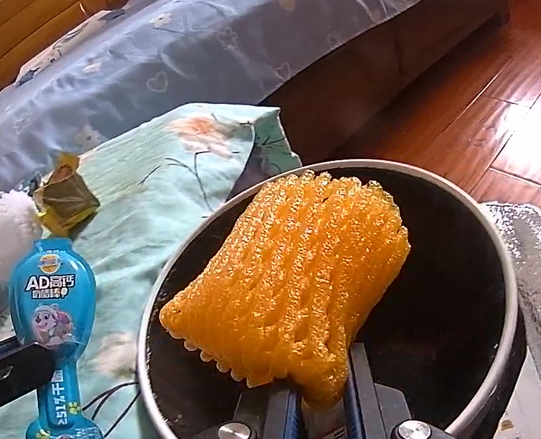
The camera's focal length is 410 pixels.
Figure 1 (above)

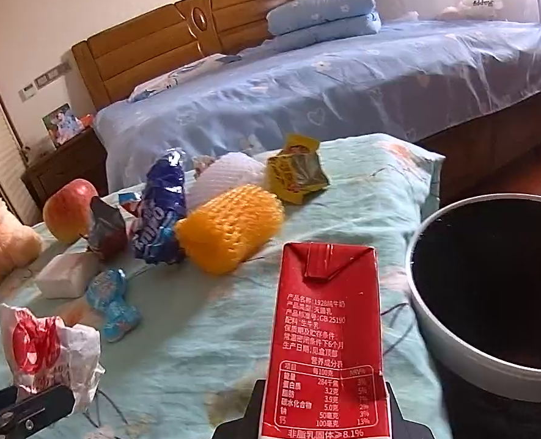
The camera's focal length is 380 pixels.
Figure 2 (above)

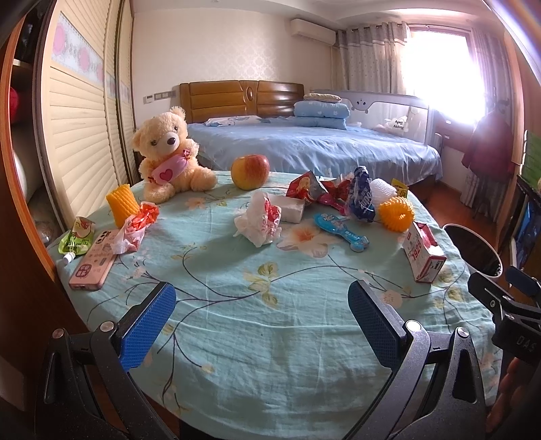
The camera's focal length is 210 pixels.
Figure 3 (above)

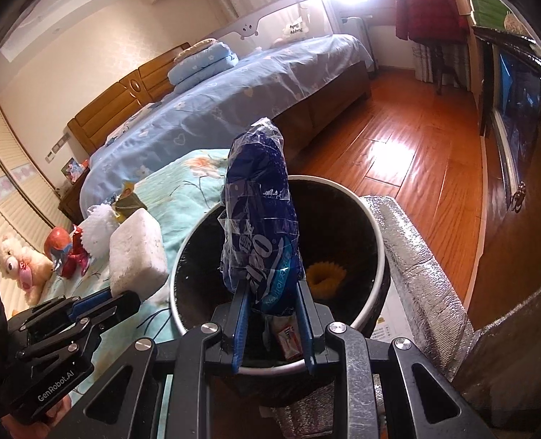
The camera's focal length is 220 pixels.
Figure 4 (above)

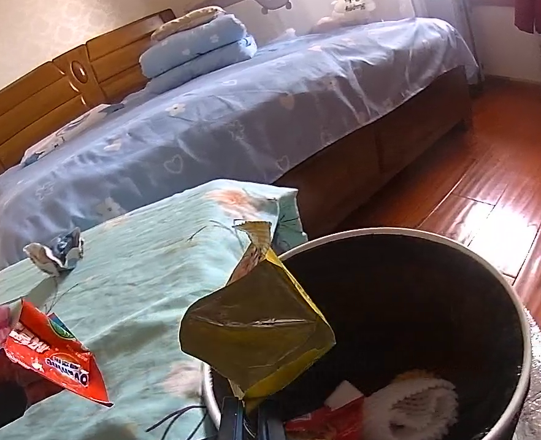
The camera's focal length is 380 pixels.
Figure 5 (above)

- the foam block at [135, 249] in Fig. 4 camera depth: 14.6cm
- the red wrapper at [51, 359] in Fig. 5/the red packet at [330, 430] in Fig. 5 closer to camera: The red wrapper
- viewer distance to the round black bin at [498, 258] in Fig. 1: 17.0cm
